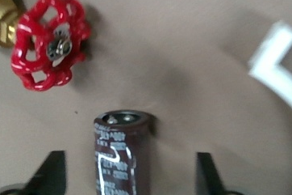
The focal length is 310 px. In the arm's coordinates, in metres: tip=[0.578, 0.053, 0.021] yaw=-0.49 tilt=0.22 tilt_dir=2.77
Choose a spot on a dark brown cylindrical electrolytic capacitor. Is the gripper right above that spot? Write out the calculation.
Dark brown cylindrical electrolytic capacitor: pixel (122, 174)
Where the gripper would land: (129, 176)
Error right in the picture ~ -0.003 m
Error up in the picture ~ 0.002 m
Picture right, in the arm's axes = (cos(yaw), sin(yaw)) = (cos(-0.49), sin(-0.49)) = (0.882, -0.471)
Picture up, in the arm's axes = (-sin(yaw), cos(yaw)) = (0.471, 0.882)
Move = error right * picture right + error up * picture up = -0.003 * (0.882, -0.471) + 0.002 * (0.471, 0.882) = (-0.002, 0.003) m
Target = tip + move = (0.578, 0.053) + (-0.002, 0.003) = (0.576, 0.056) m
Length of the move = sqrt((-0.002)**2 + 0.003**2) = 0.004 m
Lined up (within 0.02 m)? 0.004 < 0.02, so yes
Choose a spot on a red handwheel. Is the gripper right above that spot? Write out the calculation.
Red handwheel: pixel (48, 42)
Where the gripper would land: (129, 176)
Error right in the picture ~ -0.032 m
Error up in the picture ~ 0.071 m
Picture right, in the arm's axes = (cos(yaw), sin(yaw)) = (cos(-0.49), sin(-0.49)) = (0.882, -0.471)
Picture up, in the arm's axes = (-sin(yaw), cos(yaw)) = (0.471, 0.882)
Move = error right * picture right + error up * picture up = -0.032 * (0.882, -0.471) + 0.071 * (0.471, 0.882) = (0.005, 0.078) m
Target = tip + move = (0.578, 0.053) + (0.005, 0.078) = (0.583, 0.131) m
Length of the move = sqrt(0.005**2 + 0.078**2) = 0.078 m
Lined up (within 0.02 m)? 0.078 >= 0.02, so no
